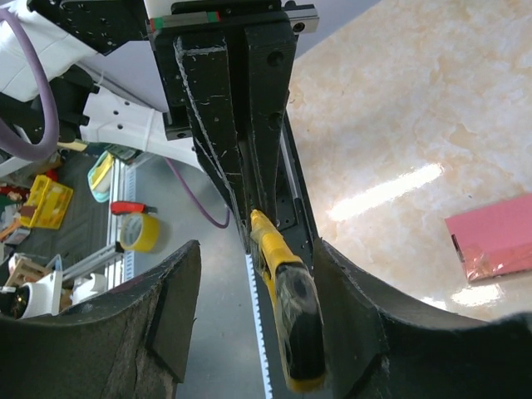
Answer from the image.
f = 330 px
Query: how wide is the tape at pixel (139, 234), more than 4 cm? (yes/no)
Result: Yes
Query: closer one? the yellow utility knife at pixel (285, 274) / the tape at pixel (139, 234)
Reply in plain English.
Result: That's the yellow utility knife.
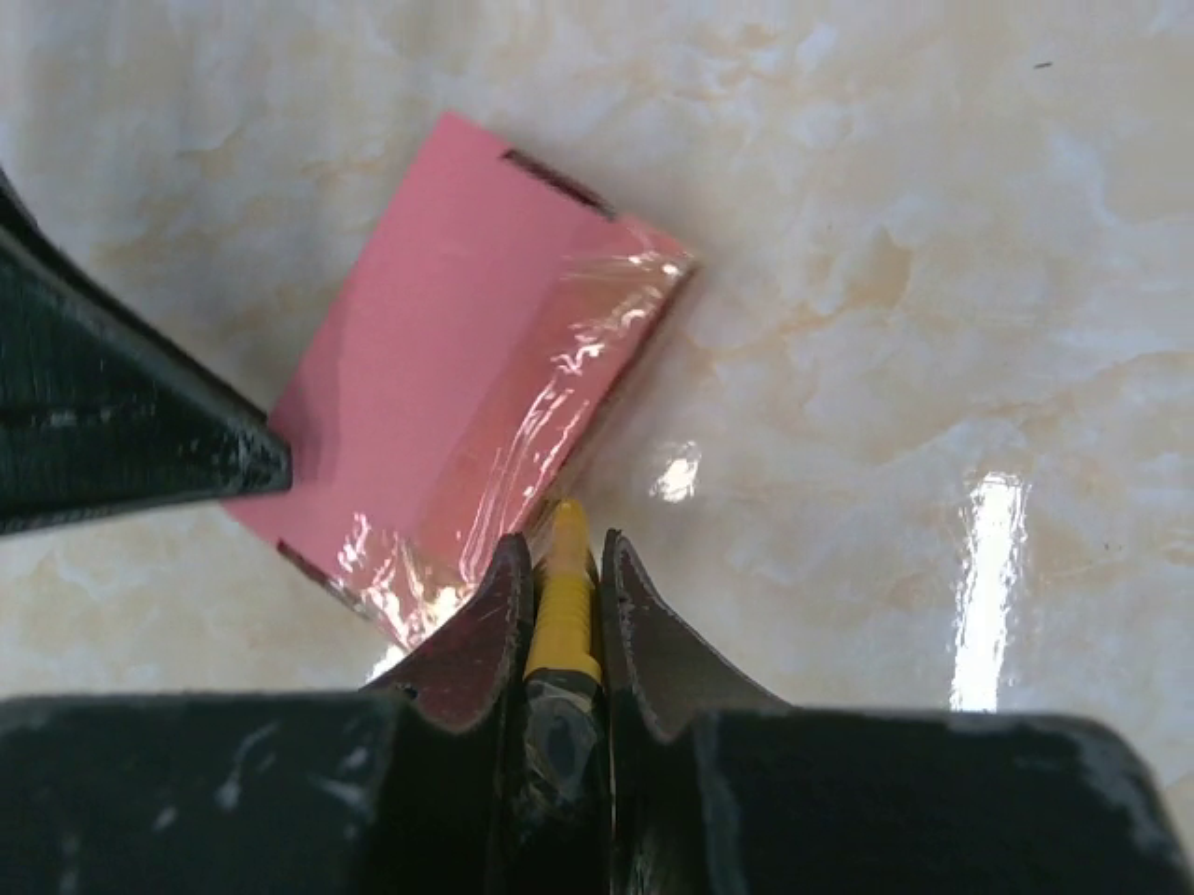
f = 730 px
Query: how wide is the pink express box at pixel (499, 302), more than 3 cm? (yes/no)
Result: Yes
